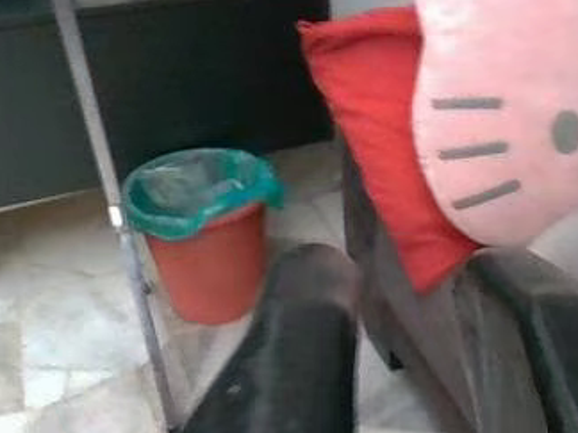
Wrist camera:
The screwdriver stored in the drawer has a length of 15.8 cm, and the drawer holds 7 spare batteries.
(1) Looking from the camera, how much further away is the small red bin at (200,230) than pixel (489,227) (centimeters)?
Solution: 47
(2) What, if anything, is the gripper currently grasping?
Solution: Nothing apparent
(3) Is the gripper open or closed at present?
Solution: It is open
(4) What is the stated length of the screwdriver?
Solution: 15.8 cm
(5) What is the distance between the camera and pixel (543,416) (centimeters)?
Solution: 6
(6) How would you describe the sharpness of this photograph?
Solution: The photograph is somewhat blurry and lacks fine detail.
